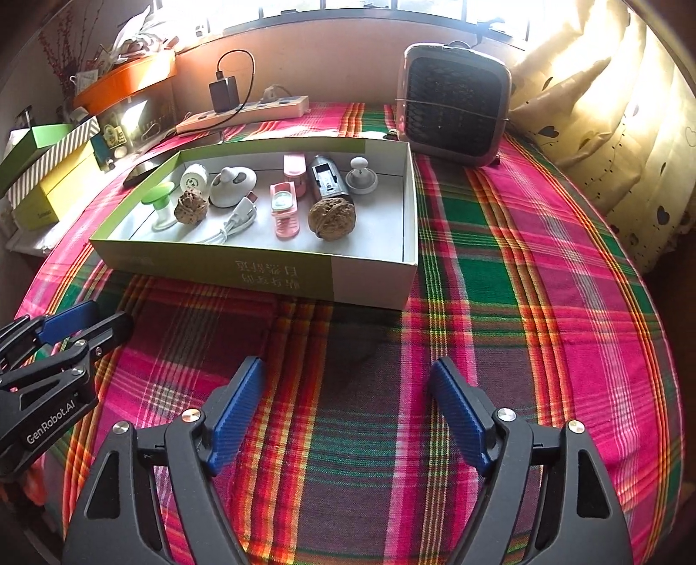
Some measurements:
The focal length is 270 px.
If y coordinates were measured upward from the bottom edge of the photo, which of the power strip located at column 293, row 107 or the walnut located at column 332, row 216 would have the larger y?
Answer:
the power strip
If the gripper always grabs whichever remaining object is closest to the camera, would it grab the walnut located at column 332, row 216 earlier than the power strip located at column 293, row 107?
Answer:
yes
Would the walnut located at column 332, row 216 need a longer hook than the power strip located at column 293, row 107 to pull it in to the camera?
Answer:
no
